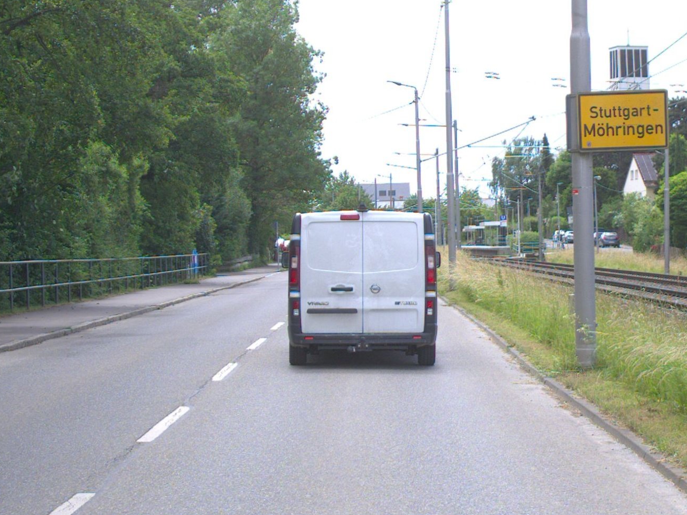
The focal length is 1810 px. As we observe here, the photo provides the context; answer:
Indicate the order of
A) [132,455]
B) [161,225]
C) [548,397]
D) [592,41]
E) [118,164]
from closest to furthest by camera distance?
1. [132,455]
2. [548,397]
3. [592,41]
4. [118,164]
5. [161,225]

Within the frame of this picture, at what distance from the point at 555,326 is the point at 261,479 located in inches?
644

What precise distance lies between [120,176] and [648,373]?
125 feet

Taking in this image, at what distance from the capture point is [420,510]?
10384mm

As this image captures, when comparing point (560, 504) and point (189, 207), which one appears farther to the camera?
point (189, 207)

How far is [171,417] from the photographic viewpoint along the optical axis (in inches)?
635

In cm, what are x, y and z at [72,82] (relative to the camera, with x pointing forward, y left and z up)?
(3604, 538, 346)

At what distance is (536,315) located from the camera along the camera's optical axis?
3150 cm

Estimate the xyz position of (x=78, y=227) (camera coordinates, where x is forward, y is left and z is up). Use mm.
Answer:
(47507, 6907, 792)

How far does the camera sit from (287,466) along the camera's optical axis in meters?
12.5

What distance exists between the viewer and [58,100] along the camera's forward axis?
3456 cm

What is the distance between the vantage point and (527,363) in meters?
23.8

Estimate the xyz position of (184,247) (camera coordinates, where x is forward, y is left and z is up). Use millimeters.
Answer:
(74478, 6510, 397)

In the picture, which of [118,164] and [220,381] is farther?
[118,164]

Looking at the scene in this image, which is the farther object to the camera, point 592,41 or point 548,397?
point 592,41

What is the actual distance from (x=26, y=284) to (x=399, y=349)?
2062 centimetres

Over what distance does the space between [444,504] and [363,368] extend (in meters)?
11.4

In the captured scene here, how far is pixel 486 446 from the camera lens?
44.9ft

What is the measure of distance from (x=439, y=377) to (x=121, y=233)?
35.6 m

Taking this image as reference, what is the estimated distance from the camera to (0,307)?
127 feet

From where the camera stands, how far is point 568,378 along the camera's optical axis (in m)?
19.7

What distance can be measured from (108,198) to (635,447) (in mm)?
40358

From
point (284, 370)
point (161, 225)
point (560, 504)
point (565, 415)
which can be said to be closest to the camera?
point (560, 504)
